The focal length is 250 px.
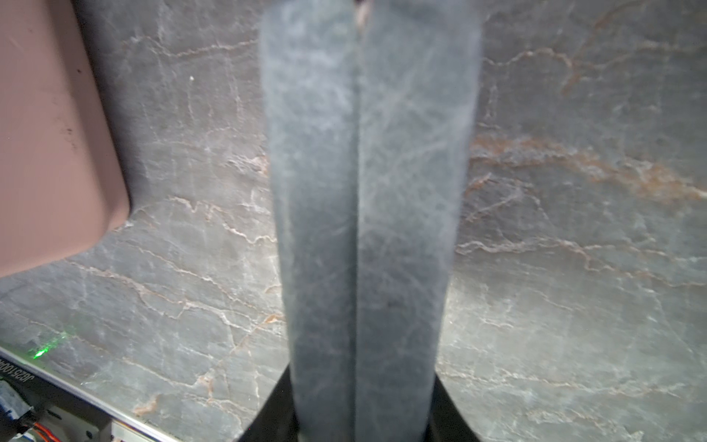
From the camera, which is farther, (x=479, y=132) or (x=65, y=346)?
(x=65, y=346)

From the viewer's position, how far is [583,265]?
0.102 metres

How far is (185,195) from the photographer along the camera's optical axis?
0.408 ft

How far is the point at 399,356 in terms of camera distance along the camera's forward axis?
0.056 m

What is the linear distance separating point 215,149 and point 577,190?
151 millimetres

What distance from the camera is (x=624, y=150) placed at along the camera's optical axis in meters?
0.087

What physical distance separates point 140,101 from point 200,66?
3.6cm

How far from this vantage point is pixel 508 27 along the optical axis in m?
0.082

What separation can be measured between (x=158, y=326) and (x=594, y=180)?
0.783 feet

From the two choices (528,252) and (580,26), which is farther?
(528,252)

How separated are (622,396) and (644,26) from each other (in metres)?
0.146

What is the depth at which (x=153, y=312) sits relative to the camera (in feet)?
0.512

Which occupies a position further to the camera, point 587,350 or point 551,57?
point 587,350

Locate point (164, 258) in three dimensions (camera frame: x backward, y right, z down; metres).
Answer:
(-0.140, -0.107, 0.023)

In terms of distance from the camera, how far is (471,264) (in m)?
0.109

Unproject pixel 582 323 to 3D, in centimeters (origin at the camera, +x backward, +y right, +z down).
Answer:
(-10.9, 10.1, 4.5)

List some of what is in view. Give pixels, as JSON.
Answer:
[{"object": "slate-blue felt glasses case", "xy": [363, 191]}]

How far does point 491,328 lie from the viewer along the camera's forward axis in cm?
11.7
